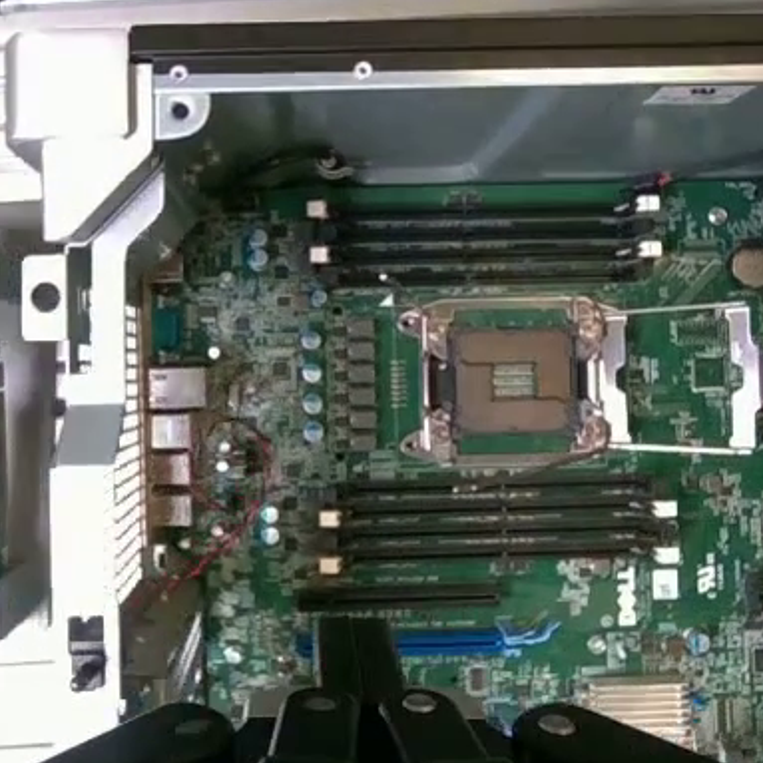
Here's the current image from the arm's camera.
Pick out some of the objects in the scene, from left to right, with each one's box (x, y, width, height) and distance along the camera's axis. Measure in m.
1. black cable: [231, 143, 124, 44]; 0.331 m
2. blue plastic part: [295, 622, 265, 37]; 0.347 m
3. metal CPU socket: [446, 327, 134, 109]; 0.359 m

